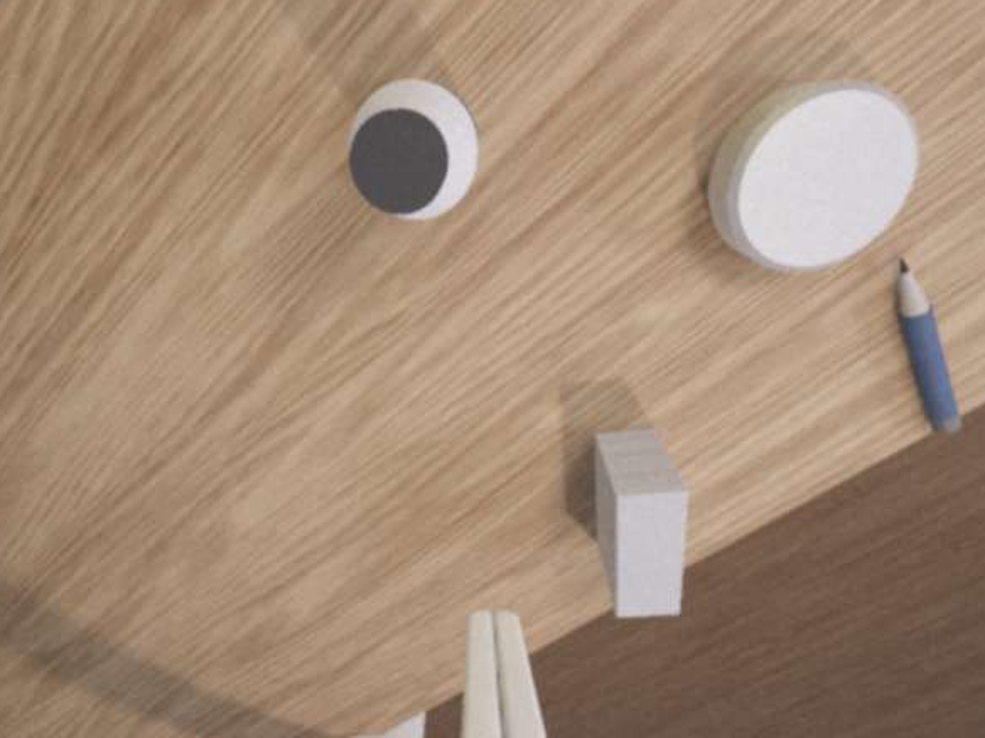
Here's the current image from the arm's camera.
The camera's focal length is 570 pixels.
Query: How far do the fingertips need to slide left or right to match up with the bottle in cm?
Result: left by 2 cm
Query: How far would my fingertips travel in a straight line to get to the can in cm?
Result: roughly 27 cm
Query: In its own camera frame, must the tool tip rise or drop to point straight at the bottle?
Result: up
